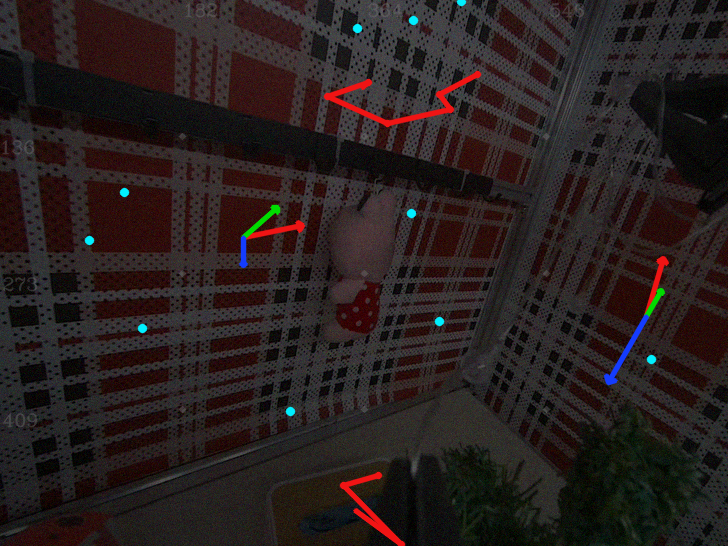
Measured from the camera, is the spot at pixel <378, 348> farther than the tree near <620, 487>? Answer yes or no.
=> yes
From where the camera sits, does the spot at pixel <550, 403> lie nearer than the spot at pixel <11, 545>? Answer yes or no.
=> no
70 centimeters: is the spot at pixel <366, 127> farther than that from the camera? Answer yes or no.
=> no
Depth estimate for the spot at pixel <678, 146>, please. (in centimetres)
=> around 23.8 centimeters
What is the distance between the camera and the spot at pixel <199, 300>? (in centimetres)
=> around 47.6 centimeters
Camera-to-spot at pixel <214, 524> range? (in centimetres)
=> around 46.1 centimeters
